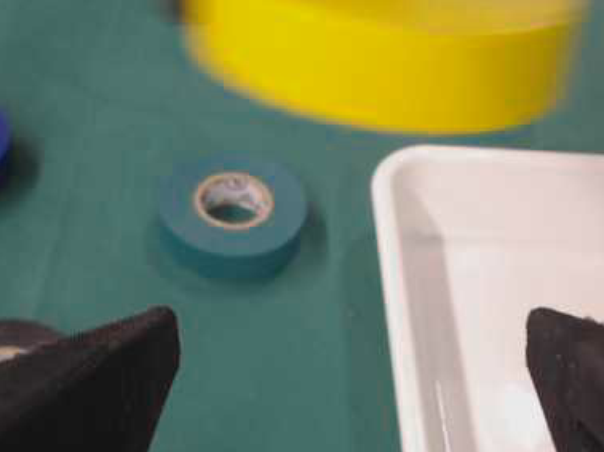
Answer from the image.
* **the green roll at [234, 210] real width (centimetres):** 6.5
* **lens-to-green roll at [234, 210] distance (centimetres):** 49.3
